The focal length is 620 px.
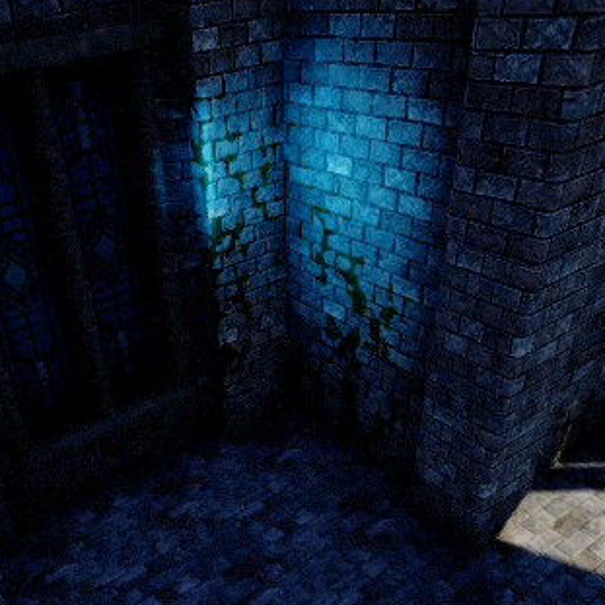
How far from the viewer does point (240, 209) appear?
6701mm

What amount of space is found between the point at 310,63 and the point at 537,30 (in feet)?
8.03

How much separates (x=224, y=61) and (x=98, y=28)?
1177mm

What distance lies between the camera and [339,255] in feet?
22.4

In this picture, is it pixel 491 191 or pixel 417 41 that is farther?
pixel 417 41

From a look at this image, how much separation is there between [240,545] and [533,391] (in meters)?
3.12

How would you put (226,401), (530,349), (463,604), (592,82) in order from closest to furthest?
1. (592,82)
2. (530,349)
3. (463,604)
4. (226,401)

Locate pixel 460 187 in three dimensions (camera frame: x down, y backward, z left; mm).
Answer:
(-801, -5150, -1119)

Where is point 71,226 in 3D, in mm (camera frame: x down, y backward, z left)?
(-692, -5655, 2144)

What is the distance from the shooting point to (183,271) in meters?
6.81

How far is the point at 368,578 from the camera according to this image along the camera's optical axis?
19.2 ft

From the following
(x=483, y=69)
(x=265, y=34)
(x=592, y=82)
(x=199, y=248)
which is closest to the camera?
(x=592, y=82)

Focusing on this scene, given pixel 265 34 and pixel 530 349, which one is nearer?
pixel 530 349

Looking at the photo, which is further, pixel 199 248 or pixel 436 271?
pixel 199 248

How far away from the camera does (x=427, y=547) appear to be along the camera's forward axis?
624 cm

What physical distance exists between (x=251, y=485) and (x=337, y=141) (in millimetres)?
3741

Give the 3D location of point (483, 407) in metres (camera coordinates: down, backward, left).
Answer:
(0.92, -5.53, -1.48)

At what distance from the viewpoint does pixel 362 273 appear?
6.65m

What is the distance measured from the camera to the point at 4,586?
218 inches

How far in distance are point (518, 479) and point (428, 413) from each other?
1.07 metres

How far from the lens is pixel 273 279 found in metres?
7.34

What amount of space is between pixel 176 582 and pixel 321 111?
4781 mm

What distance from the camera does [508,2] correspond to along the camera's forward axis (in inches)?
179
